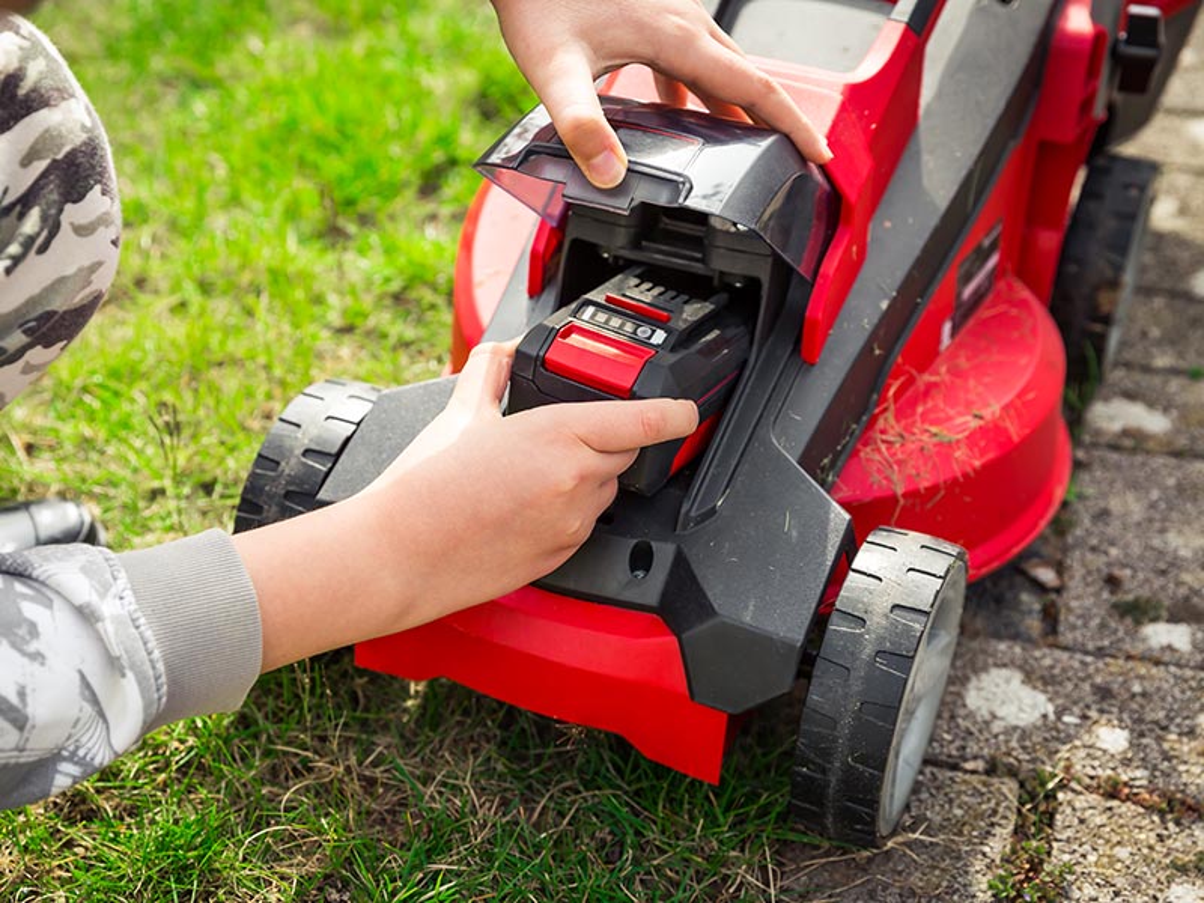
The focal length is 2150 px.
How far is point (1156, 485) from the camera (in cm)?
138.4
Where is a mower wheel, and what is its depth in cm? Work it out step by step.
Location: (878, 687)
Opposite edges: (836, 840), (920, 533)
Span in pixels = √((920 - 836)² + (840 - 533)²) = 318 px
Actual span ≈ 15.5 cm
Depth = focal length × actual span / span in pixels = 2150 × 15.5 / 318 = 104.8 cm
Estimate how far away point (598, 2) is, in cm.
108.8
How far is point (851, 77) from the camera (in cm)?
115.2
